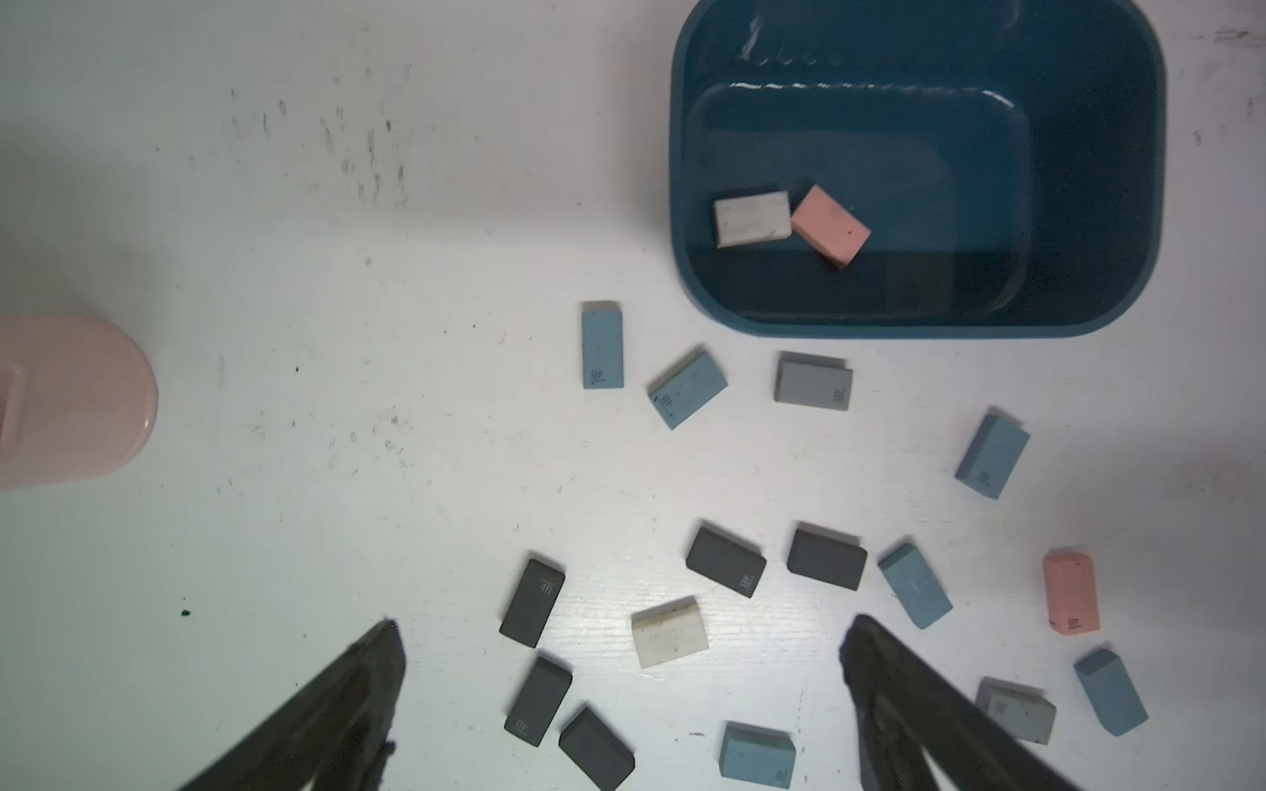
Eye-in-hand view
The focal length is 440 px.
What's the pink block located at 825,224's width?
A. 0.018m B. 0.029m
B
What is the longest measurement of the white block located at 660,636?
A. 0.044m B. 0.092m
A
